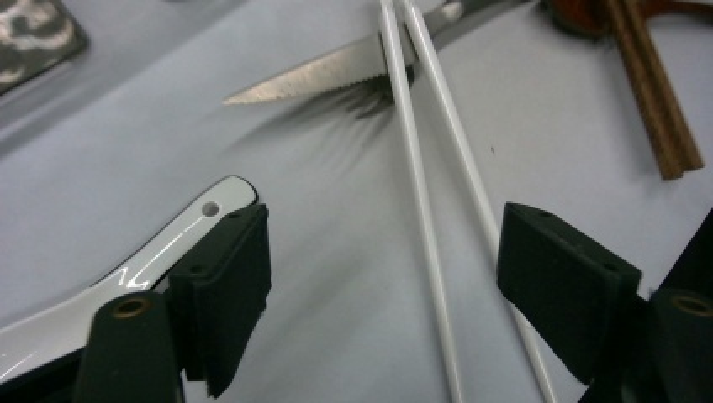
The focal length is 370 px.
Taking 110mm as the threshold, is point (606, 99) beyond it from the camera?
Yes
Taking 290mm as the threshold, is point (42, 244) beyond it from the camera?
No
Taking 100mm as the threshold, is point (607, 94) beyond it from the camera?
Yes
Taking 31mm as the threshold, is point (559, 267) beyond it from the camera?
Yes
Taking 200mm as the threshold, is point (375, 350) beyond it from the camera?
No
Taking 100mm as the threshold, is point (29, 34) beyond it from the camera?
Yes
